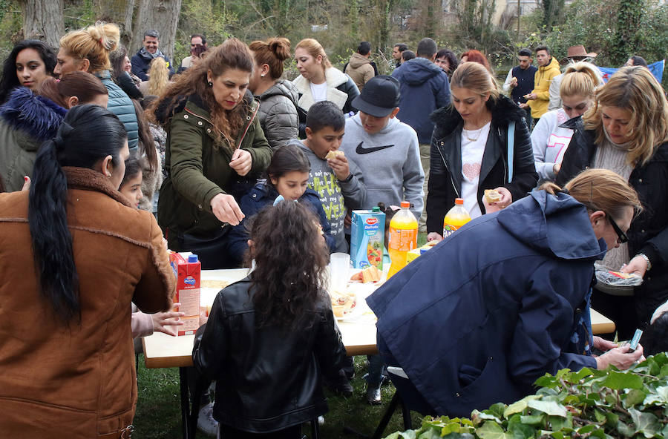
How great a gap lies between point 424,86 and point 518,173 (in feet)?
11.5

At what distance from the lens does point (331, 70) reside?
228 inches

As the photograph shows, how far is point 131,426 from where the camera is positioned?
1950 mm

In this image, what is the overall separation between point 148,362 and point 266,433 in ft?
1.78

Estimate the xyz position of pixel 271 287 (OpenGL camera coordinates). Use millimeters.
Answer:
(-229, -248, -2146)

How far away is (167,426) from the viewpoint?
3385 millimetres

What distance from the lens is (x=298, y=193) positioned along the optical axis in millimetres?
3225

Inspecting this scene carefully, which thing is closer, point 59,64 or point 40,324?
point 40,324

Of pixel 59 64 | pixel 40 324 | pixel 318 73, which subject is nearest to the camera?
pixel 40 324

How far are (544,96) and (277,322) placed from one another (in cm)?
897

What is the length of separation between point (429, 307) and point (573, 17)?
19287 mm

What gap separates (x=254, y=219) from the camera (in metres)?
2.33

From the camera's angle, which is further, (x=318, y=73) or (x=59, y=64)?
(x=318, y=73)

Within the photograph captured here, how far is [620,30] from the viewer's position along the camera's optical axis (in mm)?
15406

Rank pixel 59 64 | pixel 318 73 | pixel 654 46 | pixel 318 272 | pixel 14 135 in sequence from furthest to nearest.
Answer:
1. pixel 654 46
2. pixel 318 73
3. pixel 59 64
4. pixel 14 135
5. pixel 318 272

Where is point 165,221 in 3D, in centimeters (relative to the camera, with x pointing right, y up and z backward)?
(-96, -1, -336)

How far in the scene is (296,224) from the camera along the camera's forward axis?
86.6 inches

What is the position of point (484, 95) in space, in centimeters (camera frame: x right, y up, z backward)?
(85, 70, -334)

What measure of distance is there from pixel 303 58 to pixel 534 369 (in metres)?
4.21

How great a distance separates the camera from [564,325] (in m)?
1.88

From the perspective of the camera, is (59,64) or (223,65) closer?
(223,65)

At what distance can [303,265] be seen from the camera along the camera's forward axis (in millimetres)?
2174

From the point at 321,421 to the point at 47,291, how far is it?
6.77ft
